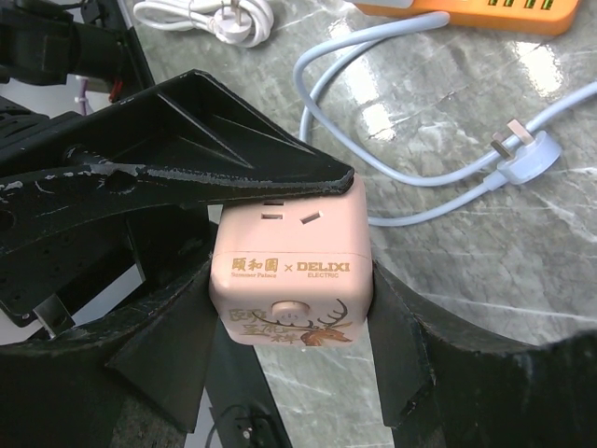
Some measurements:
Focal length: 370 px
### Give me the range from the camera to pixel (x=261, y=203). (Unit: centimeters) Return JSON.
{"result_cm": 13.6}

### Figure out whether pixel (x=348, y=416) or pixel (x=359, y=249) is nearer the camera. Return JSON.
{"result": "pixel (x=359, y=249)"}

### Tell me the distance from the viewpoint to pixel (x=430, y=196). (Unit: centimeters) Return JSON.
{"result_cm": 30.7}

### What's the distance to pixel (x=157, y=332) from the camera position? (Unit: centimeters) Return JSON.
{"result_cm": 8.9}

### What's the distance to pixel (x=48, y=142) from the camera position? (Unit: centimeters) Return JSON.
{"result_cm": 11.1}

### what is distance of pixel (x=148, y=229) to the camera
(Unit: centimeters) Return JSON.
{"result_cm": 17.1}

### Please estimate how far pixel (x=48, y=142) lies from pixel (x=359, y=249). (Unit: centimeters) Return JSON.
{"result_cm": 10.3}

